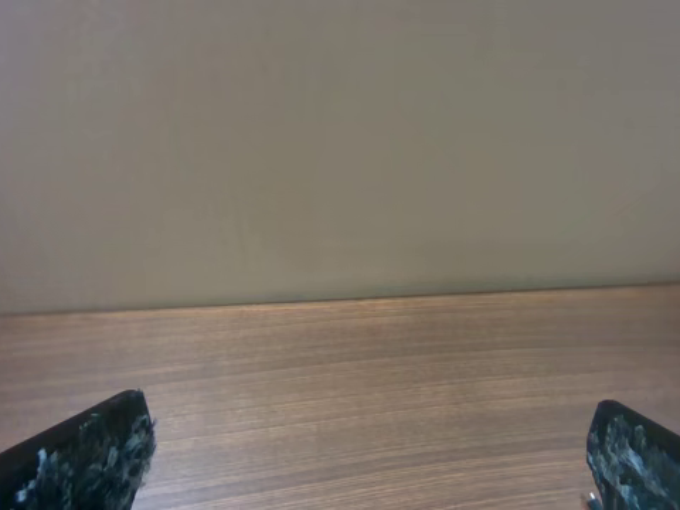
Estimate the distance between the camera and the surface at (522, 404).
537 millimeters
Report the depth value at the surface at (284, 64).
428 millimeters
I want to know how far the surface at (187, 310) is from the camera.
644 millimeters
